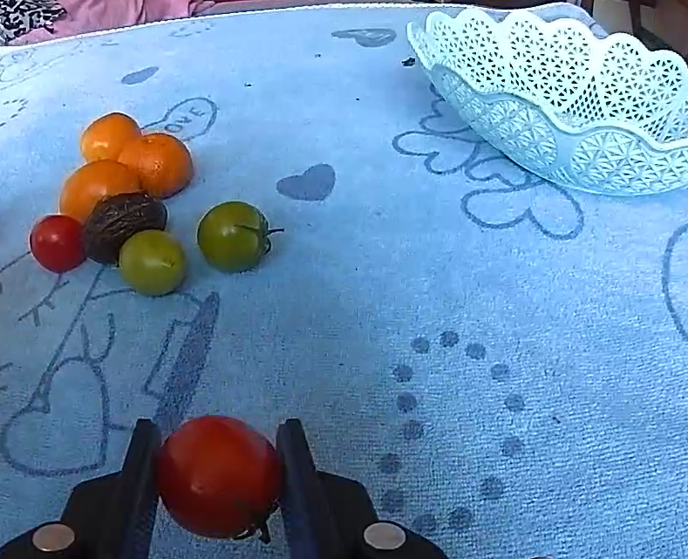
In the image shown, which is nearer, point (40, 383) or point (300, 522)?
point (300, 522)

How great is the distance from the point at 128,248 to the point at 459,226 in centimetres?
14.9

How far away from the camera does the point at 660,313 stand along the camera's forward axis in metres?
0.198

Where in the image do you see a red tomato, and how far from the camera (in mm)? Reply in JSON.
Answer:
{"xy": [221, 475], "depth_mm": 101}

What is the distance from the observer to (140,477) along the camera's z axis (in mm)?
90

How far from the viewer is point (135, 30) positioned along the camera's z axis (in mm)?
567

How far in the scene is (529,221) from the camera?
0.248 meters

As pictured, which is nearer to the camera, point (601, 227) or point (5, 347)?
point (5, 347)

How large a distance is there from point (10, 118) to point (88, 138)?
6.63 inches

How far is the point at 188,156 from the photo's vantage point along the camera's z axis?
0.269 m

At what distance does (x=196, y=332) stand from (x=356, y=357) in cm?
6.3

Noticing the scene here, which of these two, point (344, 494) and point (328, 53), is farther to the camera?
point (328, 53)

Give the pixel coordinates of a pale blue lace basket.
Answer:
[582, 107]

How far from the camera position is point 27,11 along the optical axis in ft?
3.647

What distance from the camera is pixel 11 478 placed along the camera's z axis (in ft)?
0.484

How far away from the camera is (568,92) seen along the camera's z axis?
34.7cm

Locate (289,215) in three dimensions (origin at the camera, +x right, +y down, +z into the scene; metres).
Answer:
(-0.026, -0.031, 0.259)

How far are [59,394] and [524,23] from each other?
377mm

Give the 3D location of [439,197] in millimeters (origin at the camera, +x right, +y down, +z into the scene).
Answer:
(49, -41, 267)
